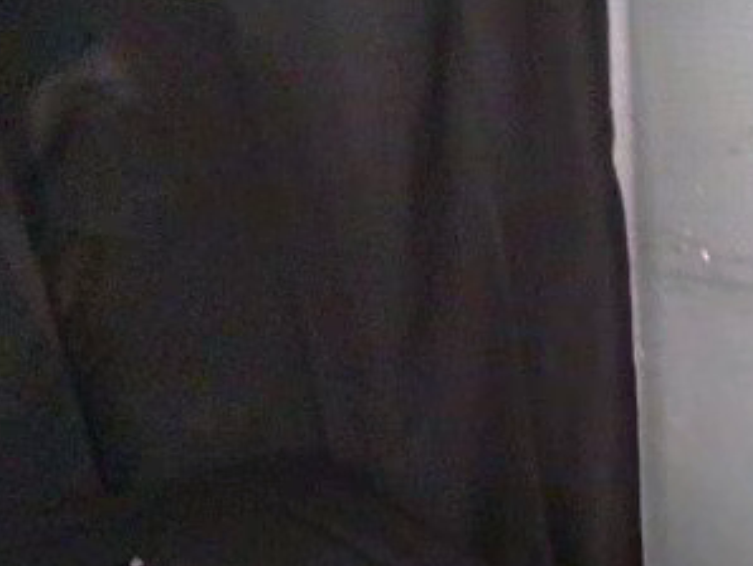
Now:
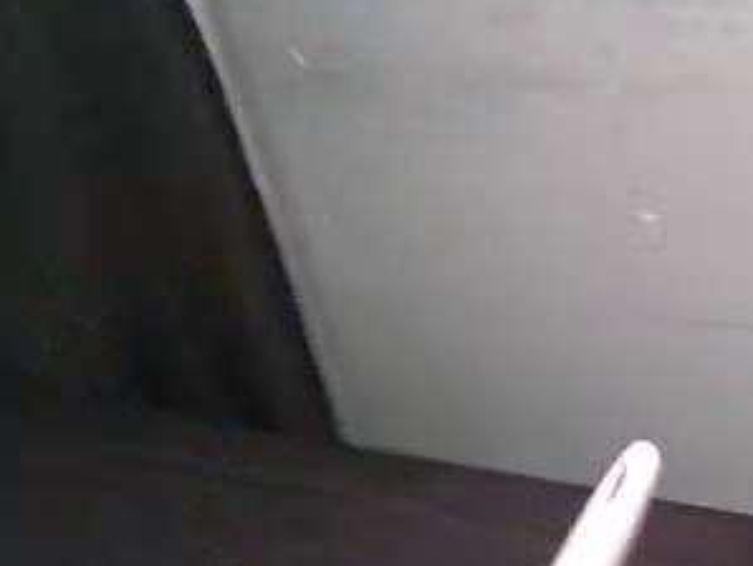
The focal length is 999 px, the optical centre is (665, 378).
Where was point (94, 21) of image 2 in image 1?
[540, 192]
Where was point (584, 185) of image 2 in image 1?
out of view
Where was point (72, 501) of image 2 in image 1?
out of view
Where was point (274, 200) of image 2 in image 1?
[641, 370]
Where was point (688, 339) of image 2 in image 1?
out of view
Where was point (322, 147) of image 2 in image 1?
[702, 338]
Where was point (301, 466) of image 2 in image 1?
out of view
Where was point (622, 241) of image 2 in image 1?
out of view
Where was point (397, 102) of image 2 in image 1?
out of view
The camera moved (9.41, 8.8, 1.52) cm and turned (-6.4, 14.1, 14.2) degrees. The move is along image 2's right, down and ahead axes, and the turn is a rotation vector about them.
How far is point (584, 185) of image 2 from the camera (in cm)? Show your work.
In image 1: out of view, so can't triangulate
Estimated depth ~ 78.6 cm
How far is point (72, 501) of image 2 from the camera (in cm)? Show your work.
In image 1: out of view, so can't triangulate
Estimated depth ~ 56.8 cm
